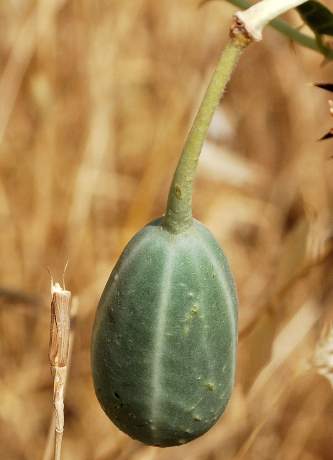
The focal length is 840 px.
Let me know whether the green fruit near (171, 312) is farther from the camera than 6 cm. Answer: yep
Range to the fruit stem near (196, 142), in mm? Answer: approximately 134 mm
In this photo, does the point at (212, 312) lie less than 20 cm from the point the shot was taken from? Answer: yep
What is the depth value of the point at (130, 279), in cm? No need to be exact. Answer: approximately 15 cm
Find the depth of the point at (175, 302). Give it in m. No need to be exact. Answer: approximately 0.15 m
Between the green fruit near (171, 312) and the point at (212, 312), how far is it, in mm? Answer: approximately 8 mm
